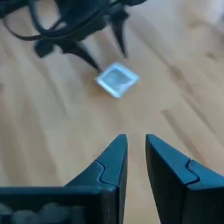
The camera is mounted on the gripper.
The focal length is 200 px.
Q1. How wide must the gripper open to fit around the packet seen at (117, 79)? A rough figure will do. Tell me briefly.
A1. 6 cm or so.

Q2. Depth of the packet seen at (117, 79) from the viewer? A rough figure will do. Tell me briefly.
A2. 35 cm or so.

